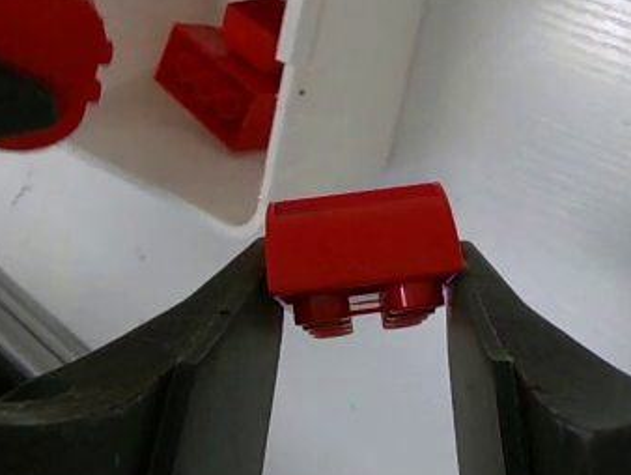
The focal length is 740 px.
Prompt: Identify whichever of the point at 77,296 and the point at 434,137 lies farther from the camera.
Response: the point at 77,296

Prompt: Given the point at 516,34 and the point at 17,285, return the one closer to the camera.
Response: the point at 516,34

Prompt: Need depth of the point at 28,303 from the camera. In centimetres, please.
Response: 54.6 centimeters

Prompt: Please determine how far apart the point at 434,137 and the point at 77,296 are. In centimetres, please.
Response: 29.0 centimeters

